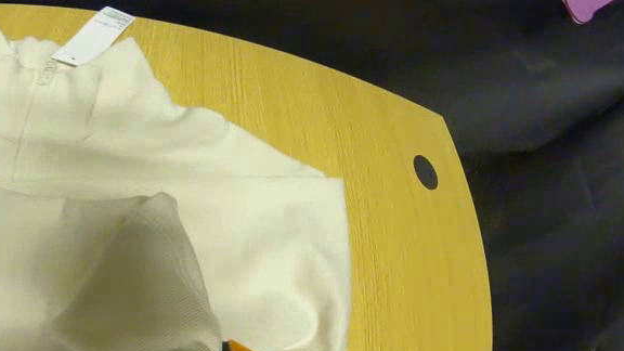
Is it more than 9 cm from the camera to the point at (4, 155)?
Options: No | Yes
Yes
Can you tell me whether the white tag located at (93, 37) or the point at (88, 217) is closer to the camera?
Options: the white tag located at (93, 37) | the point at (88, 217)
the point at (88, 217)
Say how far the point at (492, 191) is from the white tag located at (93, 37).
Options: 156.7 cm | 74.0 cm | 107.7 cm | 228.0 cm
74.0 cm
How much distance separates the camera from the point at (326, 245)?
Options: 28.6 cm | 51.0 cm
28.6 cm
